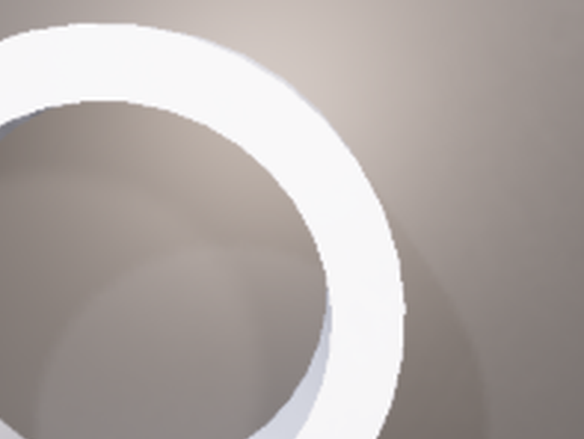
the surface at (443, 295) distance from lens - 7.5 in
the surface at (176, 51) distance from lens - 6.2 in
the surface at (549, 375) distance from lens - 7.6 in
